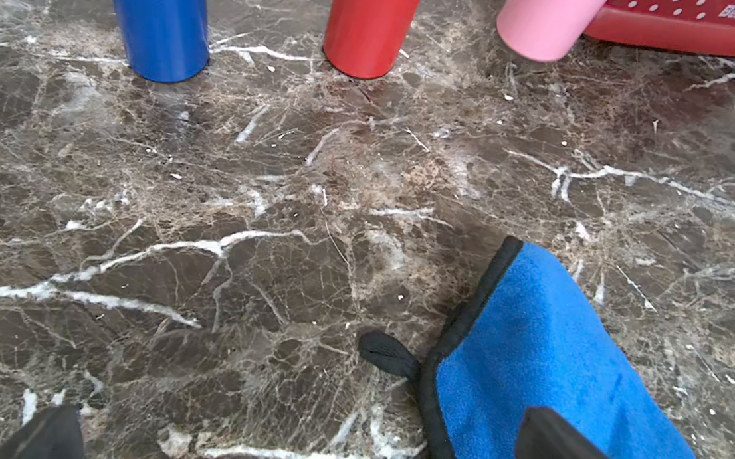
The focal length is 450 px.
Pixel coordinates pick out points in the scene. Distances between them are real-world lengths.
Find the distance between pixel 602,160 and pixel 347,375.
~27.6 cm
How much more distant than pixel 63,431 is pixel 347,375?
Roughly 18.3 cm farther from the camera.
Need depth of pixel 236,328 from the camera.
25.9 cm or so.
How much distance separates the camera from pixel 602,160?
Around 40.1 cm.
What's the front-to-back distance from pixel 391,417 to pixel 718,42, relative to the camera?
It's 20.7 cm deeper.
